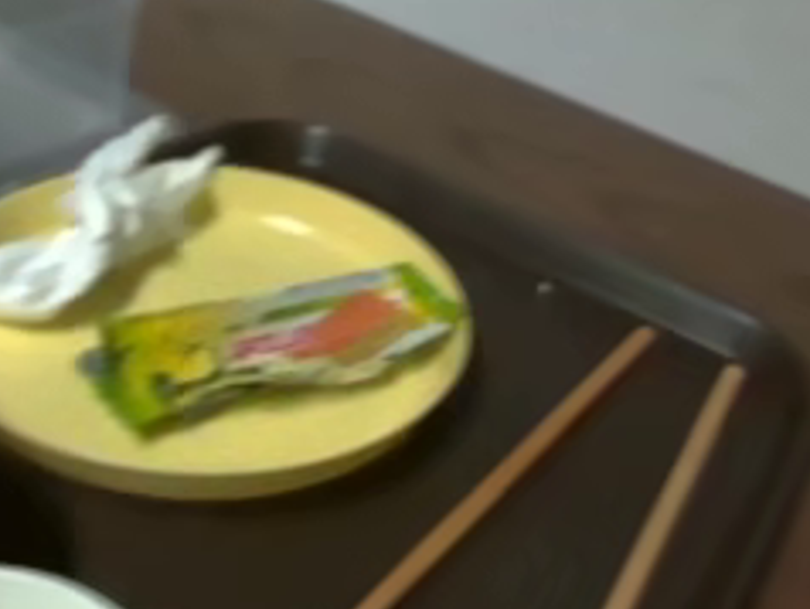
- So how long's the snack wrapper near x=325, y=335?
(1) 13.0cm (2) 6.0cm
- (1) 13.0cm
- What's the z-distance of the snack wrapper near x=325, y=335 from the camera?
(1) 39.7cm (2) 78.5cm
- (1) 39.7cm
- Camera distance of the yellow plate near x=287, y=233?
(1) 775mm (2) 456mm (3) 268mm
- (2) 456mm
